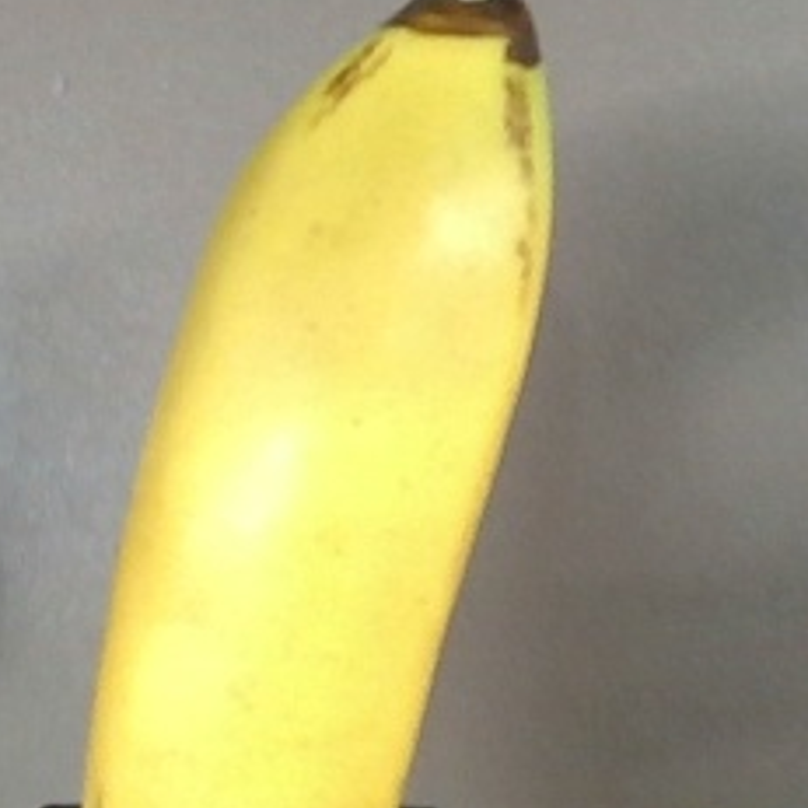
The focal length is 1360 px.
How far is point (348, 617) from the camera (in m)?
0.14
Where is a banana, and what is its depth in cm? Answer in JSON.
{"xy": [365, 299], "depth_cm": 13.0}
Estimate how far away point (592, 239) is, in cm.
26.0
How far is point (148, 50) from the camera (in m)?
0.27
